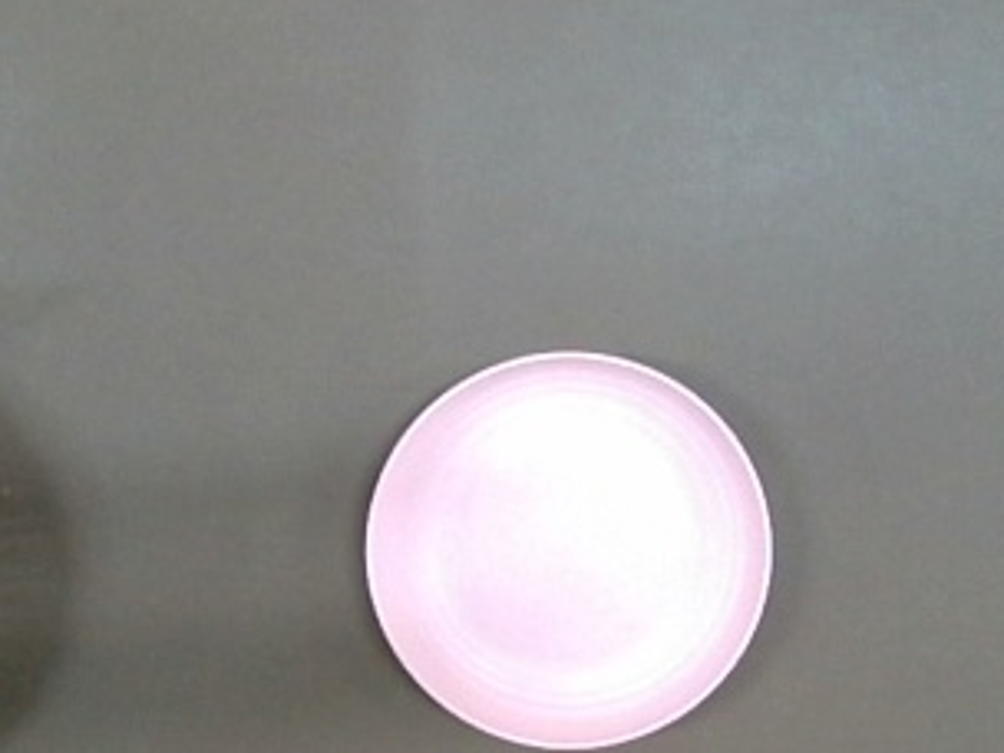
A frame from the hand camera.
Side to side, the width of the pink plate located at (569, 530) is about 0.194 m.
